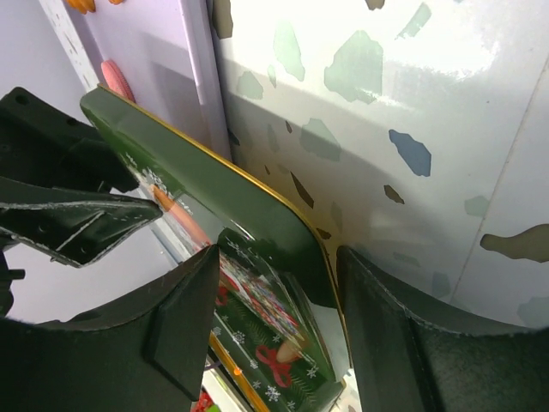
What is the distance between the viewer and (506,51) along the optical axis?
2.47 inches

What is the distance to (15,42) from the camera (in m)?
0.488

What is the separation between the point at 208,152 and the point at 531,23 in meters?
0.098

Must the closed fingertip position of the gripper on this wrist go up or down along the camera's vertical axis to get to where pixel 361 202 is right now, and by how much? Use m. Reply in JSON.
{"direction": "up", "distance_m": 0.021}

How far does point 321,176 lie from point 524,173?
7.2 cm

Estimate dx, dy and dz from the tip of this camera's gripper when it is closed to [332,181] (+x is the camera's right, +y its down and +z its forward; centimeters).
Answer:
(2.1, -2.9, -2.0)

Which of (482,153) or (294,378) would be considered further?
(294,378)

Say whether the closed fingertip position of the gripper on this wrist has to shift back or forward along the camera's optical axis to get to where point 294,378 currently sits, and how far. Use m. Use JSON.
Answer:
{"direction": "forward", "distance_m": 0.089}

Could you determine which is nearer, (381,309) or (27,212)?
(381,309)

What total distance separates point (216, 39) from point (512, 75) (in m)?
0.115

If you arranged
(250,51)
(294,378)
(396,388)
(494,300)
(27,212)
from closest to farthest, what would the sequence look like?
(396,388) < (494,300) < (250,51) < (27,212) < (294,378)

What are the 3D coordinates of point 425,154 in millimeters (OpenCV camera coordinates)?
(38, -15, 89)

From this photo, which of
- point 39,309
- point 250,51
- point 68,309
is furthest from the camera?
point 68,309

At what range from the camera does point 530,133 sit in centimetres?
6.7

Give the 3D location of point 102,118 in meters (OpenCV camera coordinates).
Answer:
(-0.088, -0.046, 0.165)

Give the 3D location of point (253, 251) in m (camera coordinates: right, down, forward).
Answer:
(-0.009, 0.013, 0.114)

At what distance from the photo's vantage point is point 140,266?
83.6 centimetres

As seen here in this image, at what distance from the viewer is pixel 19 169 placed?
22.3cm

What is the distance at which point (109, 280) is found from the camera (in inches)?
31.23

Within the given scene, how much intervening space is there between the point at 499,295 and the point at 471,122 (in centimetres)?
5.1

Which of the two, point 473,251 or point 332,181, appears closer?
point 473,251

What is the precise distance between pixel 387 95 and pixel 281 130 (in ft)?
0.187

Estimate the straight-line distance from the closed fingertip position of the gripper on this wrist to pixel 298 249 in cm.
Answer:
4.8

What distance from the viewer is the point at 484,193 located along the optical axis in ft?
0.267

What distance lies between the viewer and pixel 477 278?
9.7 centimetres

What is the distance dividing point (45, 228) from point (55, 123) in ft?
0.244

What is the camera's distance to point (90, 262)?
9.46 inches
